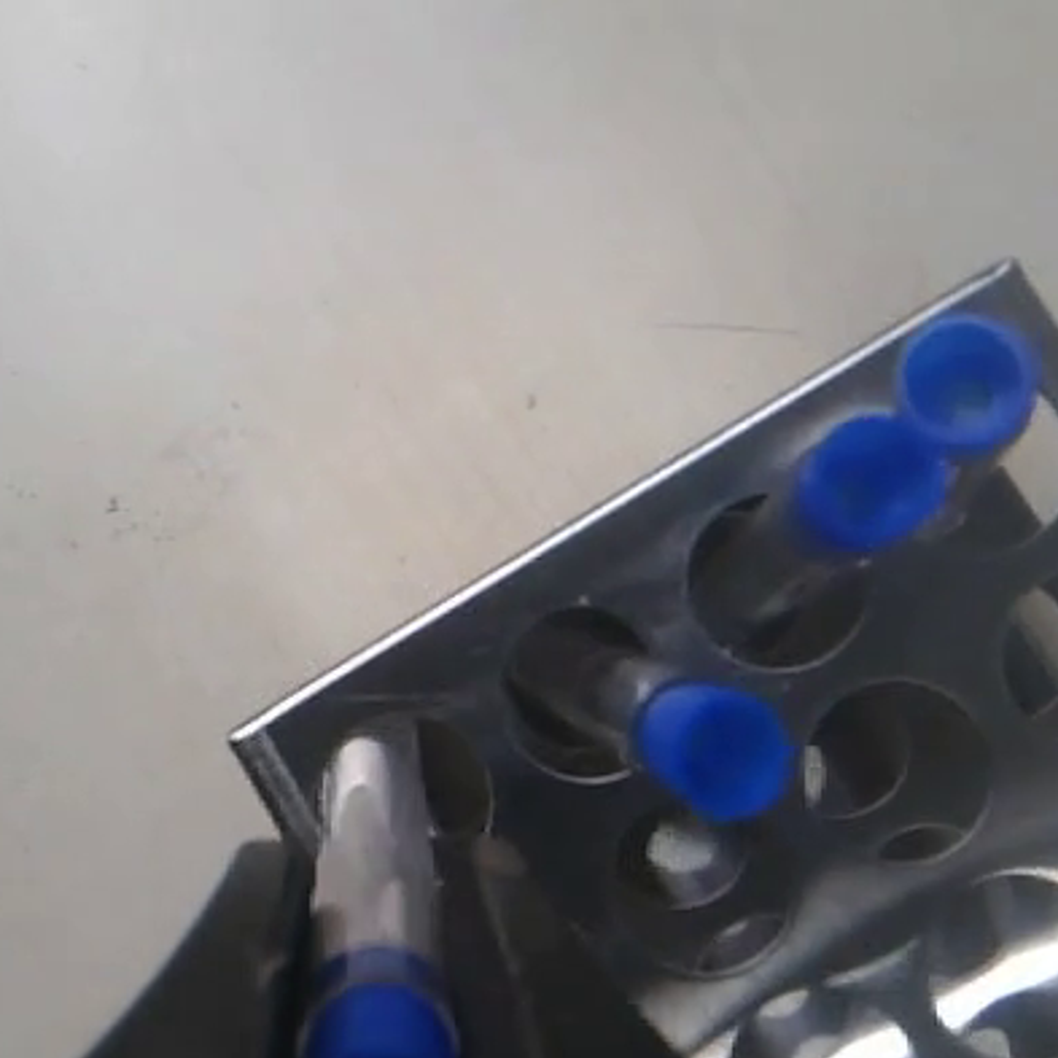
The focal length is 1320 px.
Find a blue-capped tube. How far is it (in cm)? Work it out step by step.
Pixel: (865, 488)
Edges: (780, 486), (849, 569)
Span in pixels = √((849 - 780)² + (569 - 486)²) = 108 px
True span ≈ 1.1 cm
Distance from the camera = focal length · true span / span in pixels = 1320 · 1.1 / 108 = 13.4 cm
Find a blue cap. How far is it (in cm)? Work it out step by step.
Pixel: (717, 744)
Edges: (655, 693), (776, 796)
Span in pixels = √((776 - 655)² + (796 - 693)²) = 159 px
True span ≈ 1.5 cm
Distance from the camera = focal length · true span / span in pixels = 1320 · 1.5 / 159 = 12.5 cm
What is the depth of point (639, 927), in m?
0.160
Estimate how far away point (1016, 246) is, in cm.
23.6
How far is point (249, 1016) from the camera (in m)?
0.086
